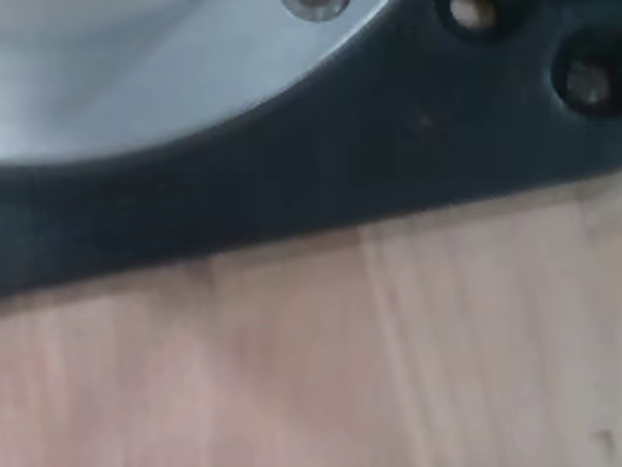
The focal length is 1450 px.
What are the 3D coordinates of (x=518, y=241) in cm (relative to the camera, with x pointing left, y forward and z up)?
(-2.6, 18.4, -0.1)

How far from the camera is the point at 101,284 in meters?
0.177

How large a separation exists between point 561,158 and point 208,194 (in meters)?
0.043

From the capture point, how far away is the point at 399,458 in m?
0.178

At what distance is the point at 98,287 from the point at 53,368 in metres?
0.011

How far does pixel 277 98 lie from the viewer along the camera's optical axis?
170 millimetres

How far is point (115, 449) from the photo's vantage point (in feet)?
0.573

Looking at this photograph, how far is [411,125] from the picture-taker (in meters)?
0.179

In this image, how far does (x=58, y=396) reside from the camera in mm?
175

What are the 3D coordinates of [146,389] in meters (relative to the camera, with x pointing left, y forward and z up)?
(0.020, 0.176, -0.019)

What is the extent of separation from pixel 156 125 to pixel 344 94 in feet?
0.084

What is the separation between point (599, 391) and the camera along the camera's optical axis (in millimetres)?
182

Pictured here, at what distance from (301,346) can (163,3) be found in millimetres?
45

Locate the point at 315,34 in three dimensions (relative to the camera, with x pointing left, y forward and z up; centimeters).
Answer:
(-0.1, 16.9, 2.3)

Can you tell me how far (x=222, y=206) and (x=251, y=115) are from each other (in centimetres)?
1.2

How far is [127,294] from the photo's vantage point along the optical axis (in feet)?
0.582

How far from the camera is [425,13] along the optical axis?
0.591 ft

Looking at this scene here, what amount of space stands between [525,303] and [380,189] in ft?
0.077
